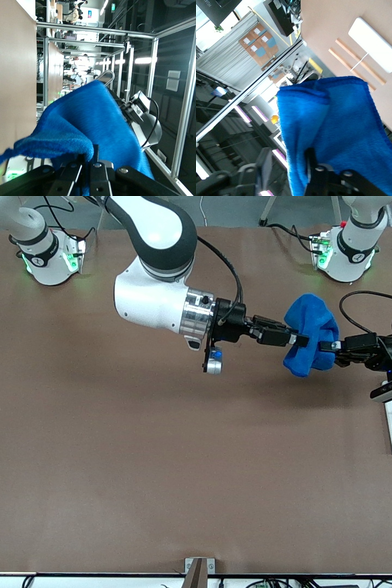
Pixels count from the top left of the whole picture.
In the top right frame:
Q1. Which one's further back, the surface at (360,38) or the surface at (336,141)?
A1. the surface at (360,38)

Q2. how far away is the blue cloth located at (338,134) from the camera in this shot
A2. approximately 16.3 cm

Q3. Is the surface at (256,179) in front of the surface at (368,118), as seen from the camera? (Y/N)
A3. Y

Q4. Which one is closer up, the surface at (263,77) or the surface at (306,154)?
A4. the surface at (306,154)

Q5. Does the surface at (379,120) sit beyond the 40 cm mark from the camera? (Y/N)
A5. N

Q6. Checking: how far is the surface at (336,141) from the blue cloth located at (338,134)?
A6. approximately 0.7 cm

